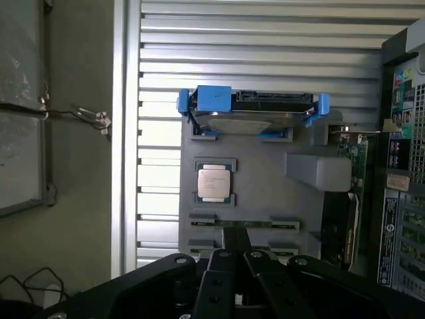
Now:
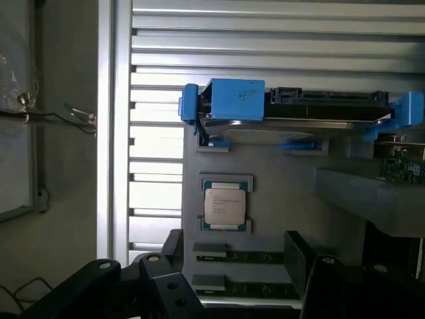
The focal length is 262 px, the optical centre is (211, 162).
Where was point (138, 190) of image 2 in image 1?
[145, 172]
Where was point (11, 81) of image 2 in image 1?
[23, 83]
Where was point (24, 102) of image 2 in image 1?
[43, 101]
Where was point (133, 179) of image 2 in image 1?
[140, 163]
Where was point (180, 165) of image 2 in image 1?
[179, 151]
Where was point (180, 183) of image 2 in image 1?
[179, 165]
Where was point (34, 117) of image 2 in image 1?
[52, 114]
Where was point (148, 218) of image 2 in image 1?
[153, 194]
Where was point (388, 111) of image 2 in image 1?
[311, 106]
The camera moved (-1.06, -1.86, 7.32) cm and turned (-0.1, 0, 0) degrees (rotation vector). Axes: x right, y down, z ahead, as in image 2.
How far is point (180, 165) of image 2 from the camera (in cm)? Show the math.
In image 1: (179, 151)
Lens distortion: small
Corrected for the turn = (179, 151) rotated by (0.1, 0, 0) degrees = (179, 151)
Parallax in y = 151 − 165 = -14 px
Pixels from centre = 151 − 162 = -11 px
Depth = (focal length × move down − pixels from centre × move ahead) / parallax = (262 × (-1.86) − (-11) × 7.32) / (-14) = (-487.32 − (-80.52)) / (-14) = -406.8 / (-14) = 29.1 cm
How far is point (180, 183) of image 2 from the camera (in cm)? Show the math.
In image 1: (179, 165)
Lens distortion: small
Corrected for the turn = (179, 165) rotated by (0.1, 0, 0) degrees = (179, 165)
Parallax in y = 165 − 183 = -18 px
Pixels from centre = 165 − 162 = 3 px
Depth = (focal length × move down − pixels from centre × move ahead) / parallax = (262 × (-1.86) − 3 × 7.32) / (-18) = (-487.32 − 21.96) / (-18) = -509.28 / (-18) = 28.3 cm
